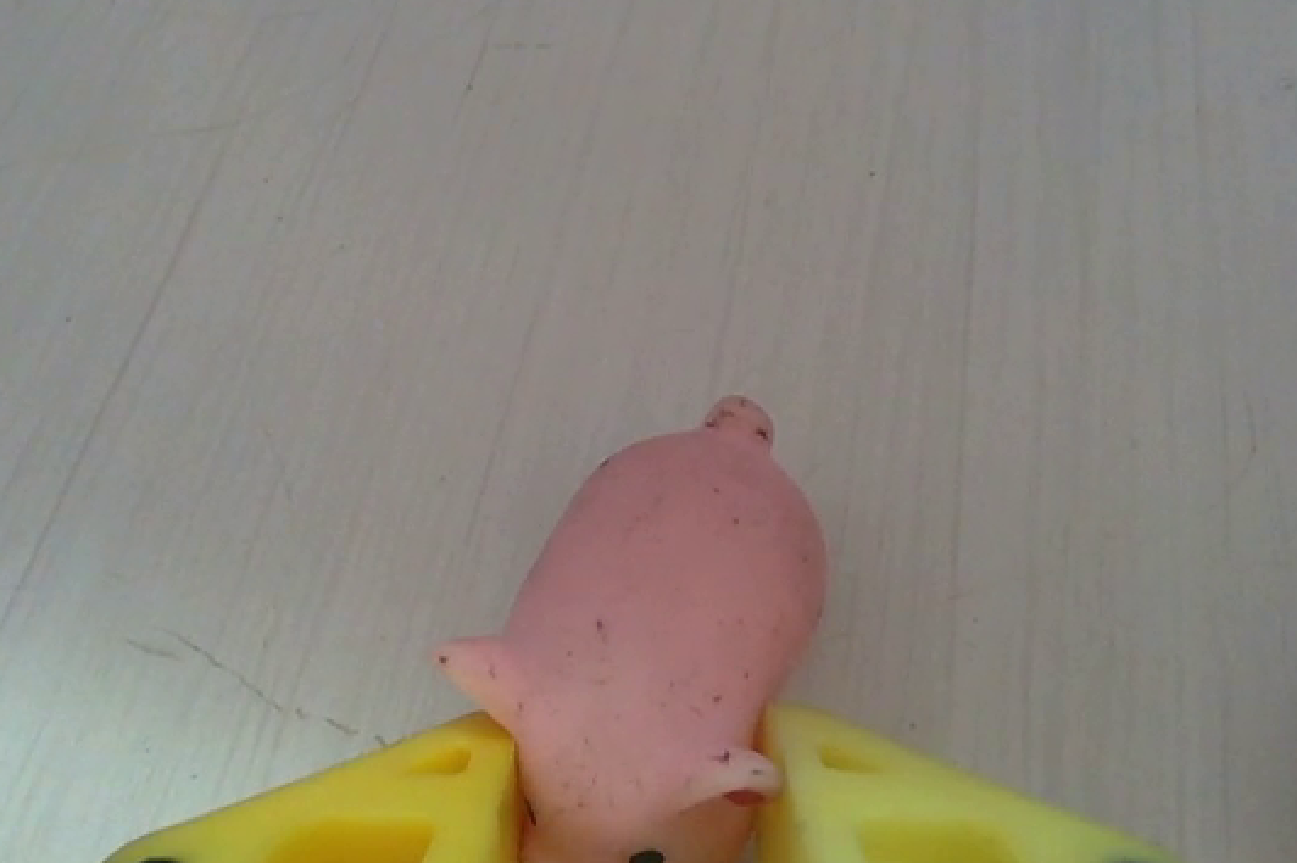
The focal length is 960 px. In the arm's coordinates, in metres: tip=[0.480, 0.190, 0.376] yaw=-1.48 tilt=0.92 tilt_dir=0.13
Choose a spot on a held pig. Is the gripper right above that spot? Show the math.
Held pig: at (657, 649)
Where the gripper would land: (645, 759)
Offset right in the image ~ 0.002 m
Offset up in the image ~ 0.007 m
Image right, in the arm's axes = (cos(yaw), sin(yaw)) = (cos(-1.48), sin(-1.48)) = (0.091, -0.996)
Image up, in the arm's axes = (-sin(yaw), cos(yaw)) = (0.996, 0.091)
Move = offset right * image right + offset up * image up = 0.002 * (0.091, -0.996) + 0.007 * (0.996, 0.091) = (0.007, -0.001) m
Goal = tip + move = (0.480, 0.190) + (0.007, -0.001) = (0.487, 0.189) m
Distance to move = sqrt(0.007**2 + (-0.001)**2) = 0.007 m
Lined up (within 0.02 m)? 0.007 < 0.02, so yes
